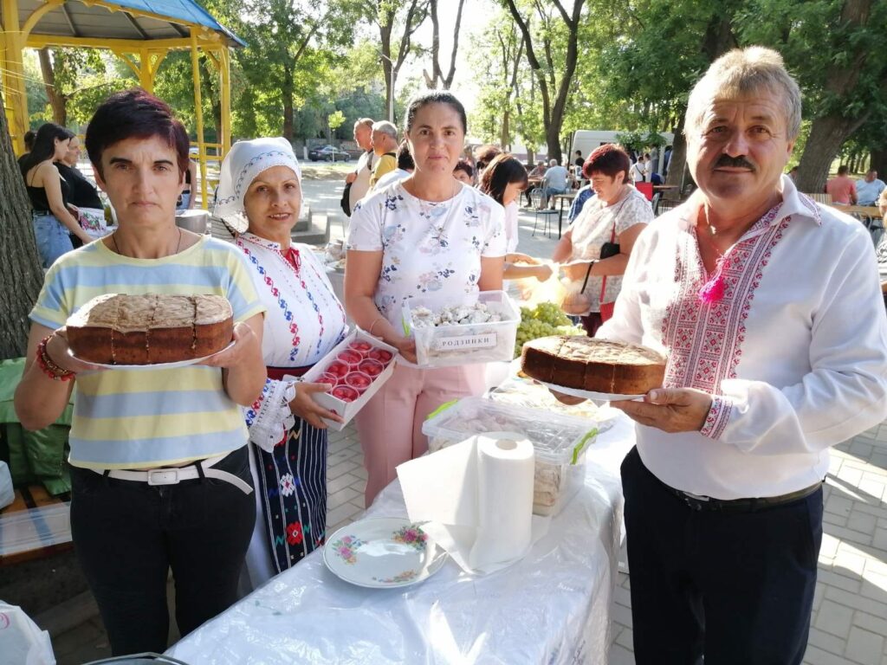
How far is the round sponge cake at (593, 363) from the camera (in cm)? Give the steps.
Edge pixels: (521, 355), (664, 377)
Real size ~ 36.6 cm
Size in pixels = sqrt((664 - 521)**2 + (377 - 355)**2) = 145 px
Focal length ~ 590 px
Distance = focal length * real size / size in pixels = 590 * 36.6 / 145 = 148.9 cm
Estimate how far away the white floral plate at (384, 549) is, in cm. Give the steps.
Edge pixels: (323, 553), (445, 553)
Real size ~ 33.7 cm
Size in pixels = 445 - 323 = 122 px
Distance = focal length * real size / size in pixels = 590 * 33.7 / 122 = 163.0 cm
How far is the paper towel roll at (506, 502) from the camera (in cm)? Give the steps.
Edge pixels: (507, 432), (499, 568)
Real size ~ 36.5 cm
Size in pixels = sqrt((507 - 499)**2 + (568 - 432)**2) = 136 px
Distance = focal length * real size / size in pixels = 590 * 36.5 / 136 = 158.3 cm
